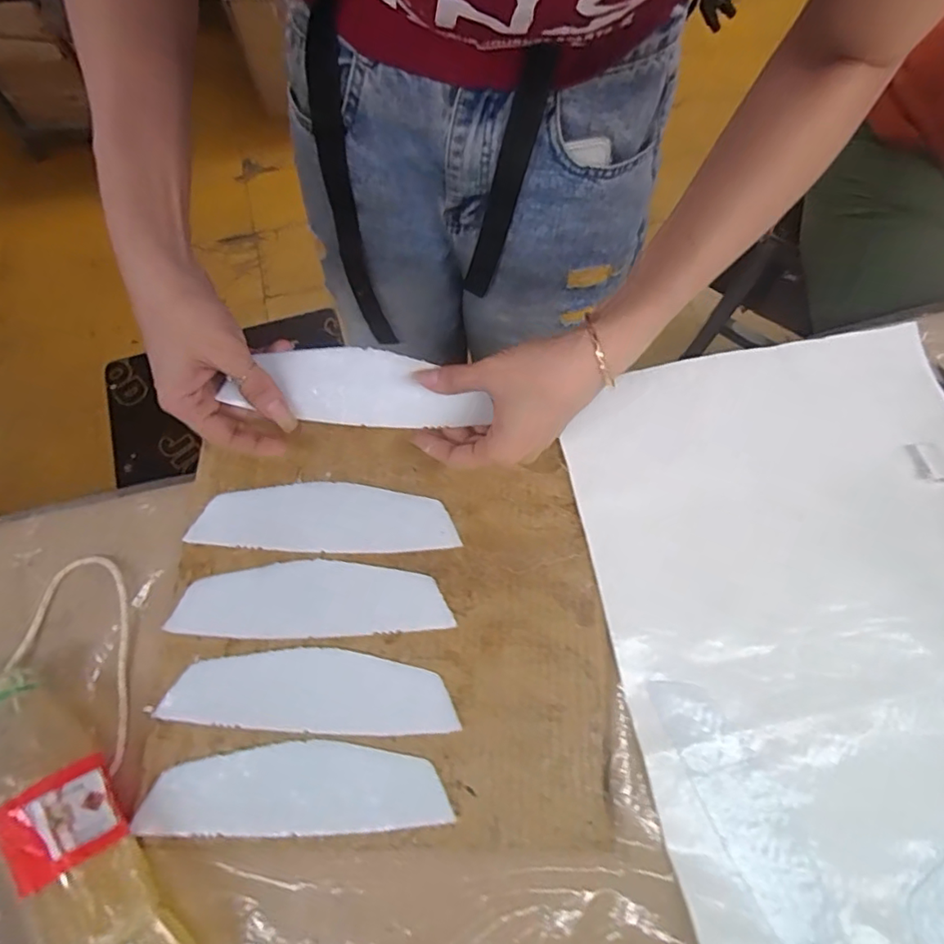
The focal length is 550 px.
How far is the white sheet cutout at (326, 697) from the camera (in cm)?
35.1
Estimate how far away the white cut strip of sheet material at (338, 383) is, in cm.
37.2
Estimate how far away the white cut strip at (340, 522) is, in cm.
39.0
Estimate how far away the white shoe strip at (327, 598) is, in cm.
36.9
